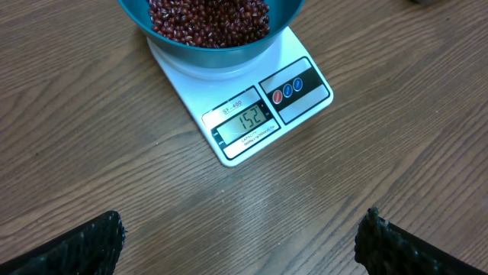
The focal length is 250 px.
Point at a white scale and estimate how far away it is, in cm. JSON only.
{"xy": [249, 100], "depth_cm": 26.8}
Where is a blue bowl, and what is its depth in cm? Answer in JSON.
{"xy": [206, 57], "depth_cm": 20.3}
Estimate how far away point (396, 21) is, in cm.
33.8
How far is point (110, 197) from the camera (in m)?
0.250
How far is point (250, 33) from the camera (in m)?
0.254
